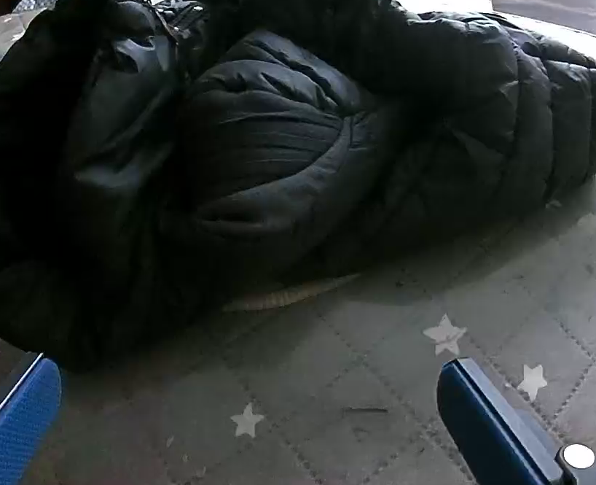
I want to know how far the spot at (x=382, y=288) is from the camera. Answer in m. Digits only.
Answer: 0.225
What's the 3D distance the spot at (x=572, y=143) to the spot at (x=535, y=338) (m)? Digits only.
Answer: 0.121
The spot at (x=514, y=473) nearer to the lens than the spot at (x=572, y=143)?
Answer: Yes
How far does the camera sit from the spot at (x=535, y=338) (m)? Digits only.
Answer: 0.202
